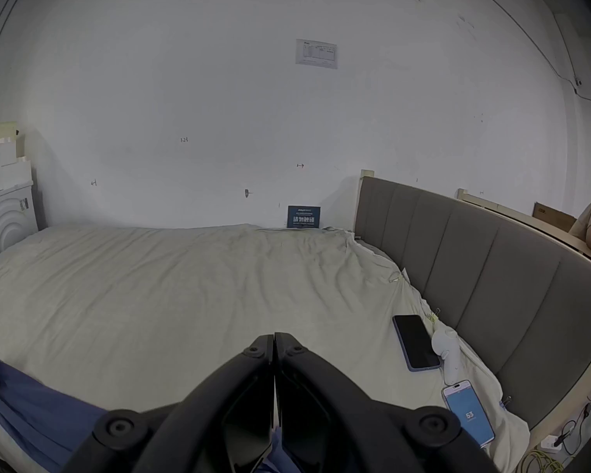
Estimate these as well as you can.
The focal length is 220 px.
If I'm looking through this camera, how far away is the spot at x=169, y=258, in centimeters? 71.9 centimeters
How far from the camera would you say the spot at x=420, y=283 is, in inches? 23.2 inches
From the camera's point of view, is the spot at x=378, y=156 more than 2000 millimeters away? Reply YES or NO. NO
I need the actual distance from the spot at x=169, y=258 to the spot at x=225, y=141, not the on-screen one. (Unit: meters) 0.655 meters
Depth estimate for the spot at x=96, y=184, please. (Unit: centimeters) 95.4 centimeters
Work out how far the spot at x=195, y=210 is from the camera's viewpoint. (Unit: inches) 44.0 inches
